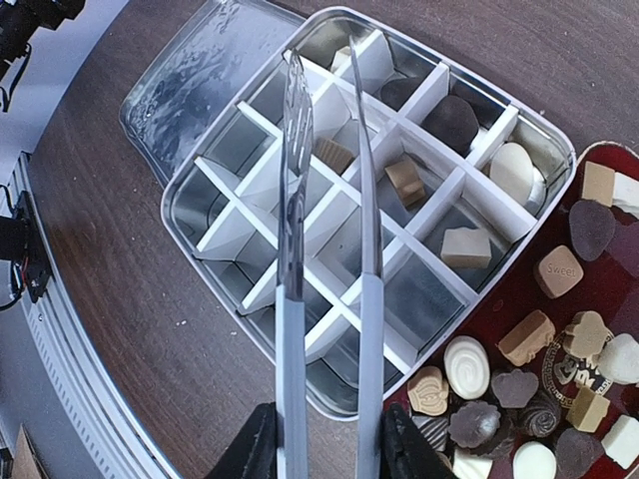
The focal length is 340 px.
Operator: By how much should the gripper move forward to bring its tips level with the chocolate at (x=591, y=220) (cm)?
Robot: 7.8 centimeters
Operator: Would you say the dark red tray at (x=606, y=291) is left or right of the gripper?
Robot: right
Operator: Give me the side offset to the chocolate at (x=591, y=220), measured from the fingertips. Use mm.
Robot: 148 millimeters right
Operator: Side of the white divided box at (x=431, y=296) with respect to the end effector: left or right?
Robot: right
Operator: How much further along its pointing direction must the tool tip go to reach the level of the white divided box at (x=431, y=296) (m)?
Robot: 0.101 meters
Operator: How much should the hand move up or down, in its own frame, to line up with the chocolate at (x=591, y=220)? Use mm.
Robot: 36 millimeters up
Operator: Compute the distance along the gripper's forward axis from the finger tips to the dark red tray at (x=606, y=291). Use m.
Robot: 0.067 meters
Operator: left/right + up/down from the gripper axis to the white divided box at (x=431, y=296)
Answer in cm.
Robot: 6.2 centimeters right, 2.3 centimeters down
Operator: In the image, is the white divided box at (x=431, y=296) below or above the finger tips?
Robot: above
